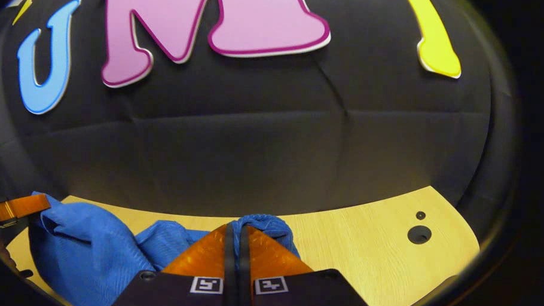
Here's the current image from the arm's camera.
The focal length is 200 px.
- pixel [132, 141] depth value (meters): 0.26
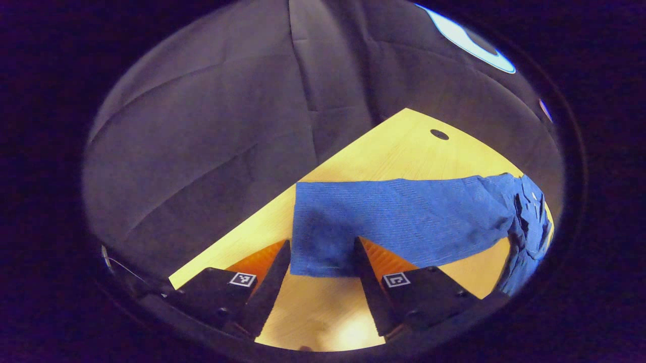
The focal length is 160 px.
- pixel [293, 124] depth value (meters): 0.51
